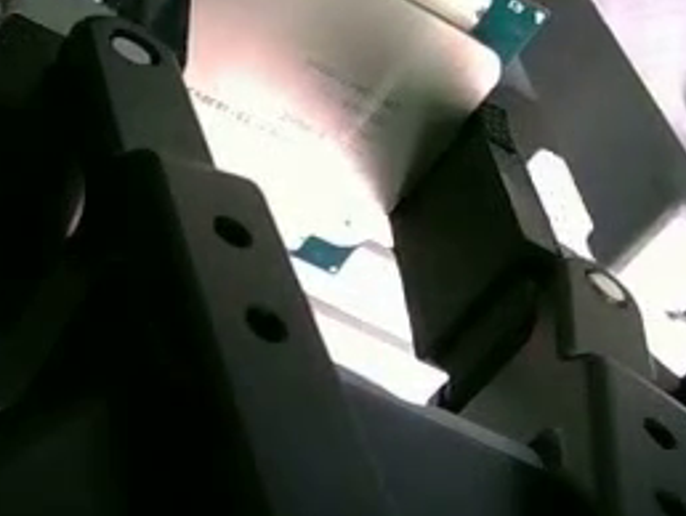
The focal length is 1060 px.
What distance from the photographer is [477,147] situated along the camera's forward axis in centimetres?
14.8

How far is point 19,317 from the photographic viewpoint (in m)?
0.100

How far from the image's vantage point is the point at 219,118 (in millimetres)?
143

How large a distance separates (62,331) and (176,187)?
1.7cm

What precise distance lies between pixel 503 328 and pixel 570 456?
0.033 meters

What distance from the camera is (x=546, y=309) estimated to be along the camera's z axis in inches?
4.85

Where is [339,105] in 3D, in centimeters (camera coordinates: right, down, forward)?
(-0.1, -2.1, 14.7)

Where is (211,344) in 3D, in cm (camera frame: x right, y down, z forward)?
(-1.0, 0.6, 7.6)

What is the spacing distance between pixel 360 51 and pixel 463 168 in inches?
0.85

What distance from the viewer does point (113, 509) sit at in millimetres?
71

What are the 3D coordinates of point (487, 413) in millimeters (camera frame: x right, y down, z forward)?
(15, 16, 119)

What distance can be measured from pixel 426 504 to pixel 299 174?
7.5 cm

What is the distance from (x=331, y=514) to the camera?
2.73 inches

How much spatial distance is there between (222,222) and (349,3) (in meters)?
0.062

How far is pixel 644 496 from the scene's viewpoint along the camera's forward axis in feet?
0.298

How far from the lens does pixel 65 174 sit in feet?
0.338

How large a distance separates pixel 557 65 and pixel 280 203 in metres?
0.220

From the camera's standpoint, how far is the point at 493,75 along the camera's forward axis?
150 mm
